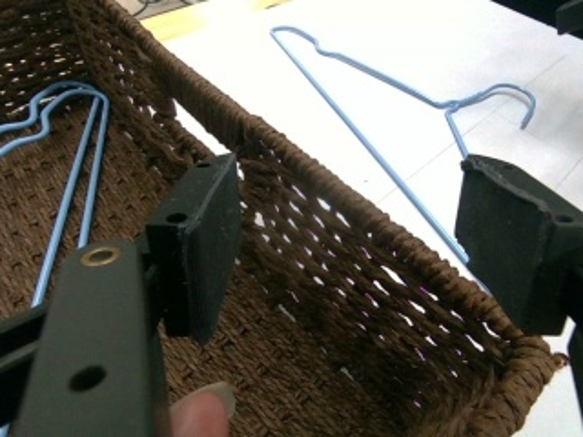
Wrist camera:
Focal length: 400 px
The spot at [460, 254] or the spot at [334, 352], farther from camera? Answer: spot at [460, 254]
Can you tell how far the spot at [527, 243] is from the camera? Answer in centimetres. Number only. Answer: 8.1
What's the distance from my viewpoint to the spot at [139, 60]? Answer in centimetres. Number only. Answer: 24.8
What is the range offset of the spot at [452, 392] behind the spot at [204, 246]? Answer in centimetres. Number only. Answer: 6.0
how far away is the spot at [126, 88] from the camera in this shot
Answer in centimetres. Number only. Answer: 28.4
